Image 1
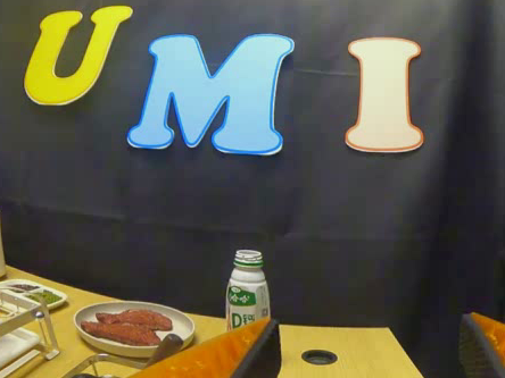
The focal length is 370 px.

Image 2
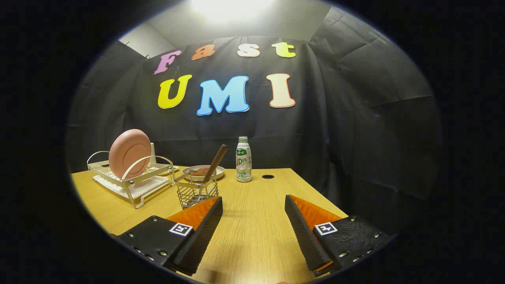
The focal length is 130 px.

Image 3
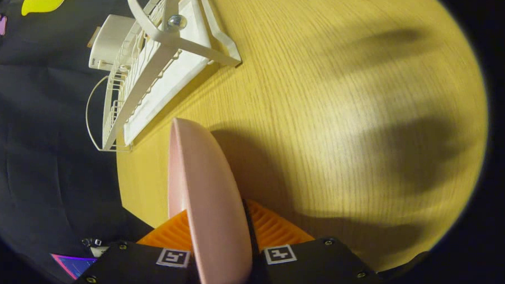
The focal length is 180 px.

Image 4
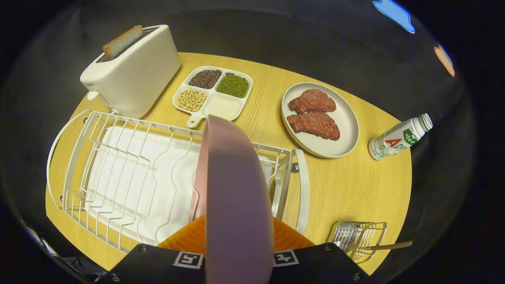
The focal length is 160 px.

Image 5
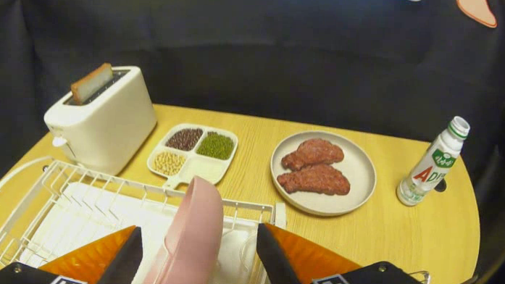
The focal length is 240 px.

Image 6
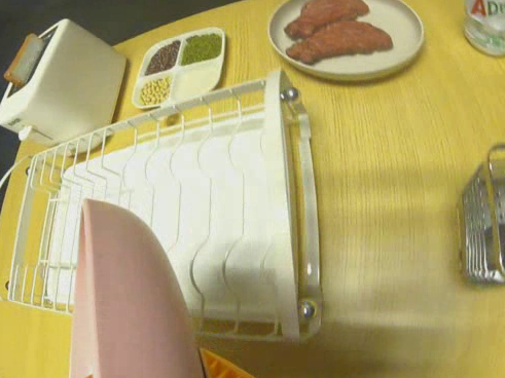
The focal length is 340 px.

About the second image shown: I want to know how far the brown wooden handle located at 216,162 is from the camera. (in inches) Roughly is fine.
~9in
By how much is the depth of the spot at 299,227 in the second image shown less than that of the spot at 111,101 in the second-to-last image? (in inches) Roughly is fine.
11in
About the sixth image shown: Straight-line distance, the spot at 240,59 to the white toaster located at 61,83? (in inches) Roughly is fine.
~10in
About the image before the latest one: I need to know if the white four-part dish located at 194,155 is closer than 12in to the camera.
nope
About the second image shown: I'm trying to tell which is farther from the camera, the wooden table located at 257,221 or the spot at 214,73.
the spot at 214,73
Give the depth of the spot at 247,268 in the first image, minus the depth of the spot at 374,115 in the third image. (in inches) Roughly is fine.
15in
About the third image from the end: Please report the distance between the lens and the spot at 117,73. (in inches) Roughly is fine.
~7in
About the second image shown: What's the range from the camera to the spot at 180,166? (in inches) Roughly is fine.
~31in
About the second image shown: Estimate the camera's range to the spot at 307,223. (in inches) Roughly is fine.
~3in
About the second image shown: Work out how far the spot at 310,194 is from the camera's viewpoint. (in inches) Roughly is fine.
~13in
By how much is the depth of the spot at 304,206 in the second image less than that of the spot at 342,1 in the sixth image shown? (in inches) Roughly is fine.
12in
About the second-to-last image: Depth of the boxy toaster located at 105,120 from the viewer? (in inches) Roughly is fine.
~14in
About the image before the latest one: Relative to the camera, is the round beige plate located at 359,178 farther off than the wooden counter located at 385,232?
yep
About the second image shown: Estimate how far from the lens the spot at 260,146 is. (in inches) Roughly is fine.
~31in
